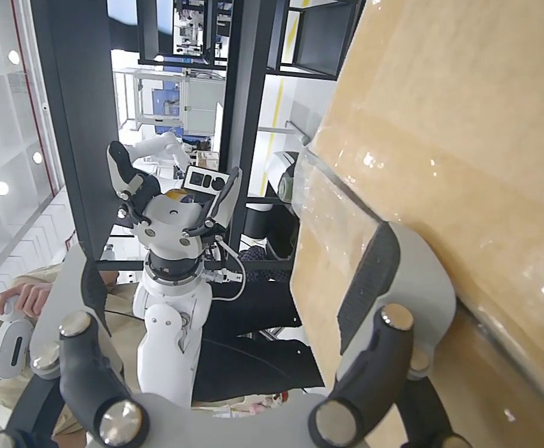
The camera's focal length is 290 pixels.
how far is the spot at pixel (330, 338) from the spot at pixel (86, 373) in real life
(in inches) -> 5.8 in or so.
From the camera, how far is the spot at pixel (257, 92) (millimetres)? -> 502 mm.
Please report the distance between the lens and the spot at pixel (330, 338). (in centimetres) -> Somewhere near 18.4 cm.
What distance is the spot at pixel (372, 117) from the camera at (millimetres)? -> The depth is 138 mm.
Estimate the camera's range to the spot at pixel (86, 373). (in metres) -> The spot at pixel (86, 373) sits about 0.064 m away.
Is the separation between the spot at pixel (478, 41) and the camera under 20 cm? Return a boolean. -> True
